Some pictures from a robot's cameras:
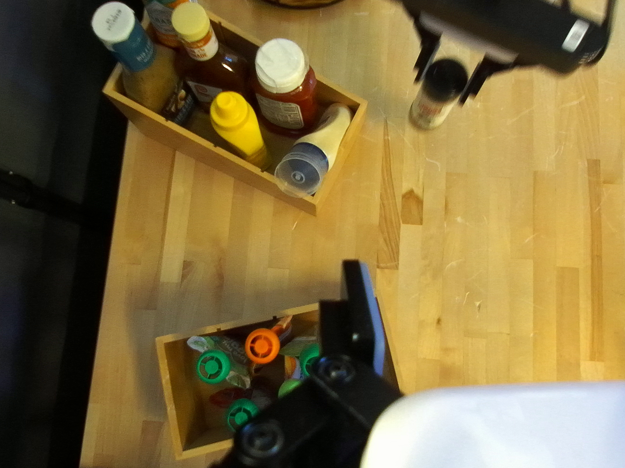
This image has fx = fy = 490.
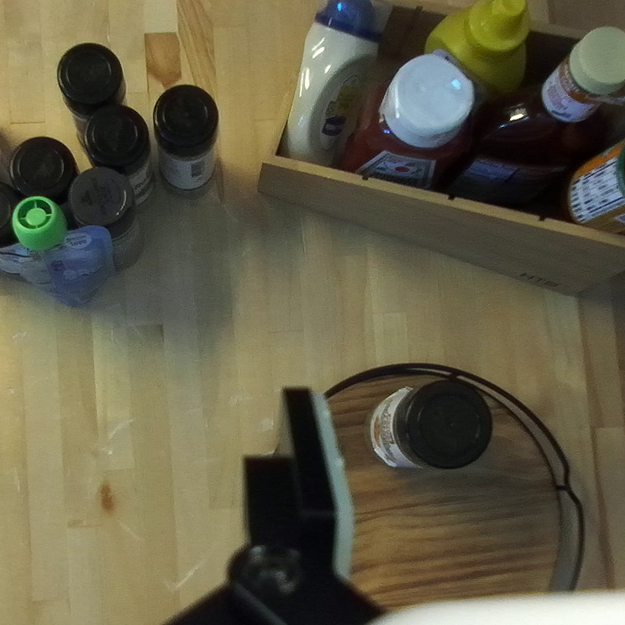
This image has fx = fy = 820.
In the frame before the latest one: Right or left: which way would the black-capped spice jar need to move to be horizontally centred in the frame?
Left
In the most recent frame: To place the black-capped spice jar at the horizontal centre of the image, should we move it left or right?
Right
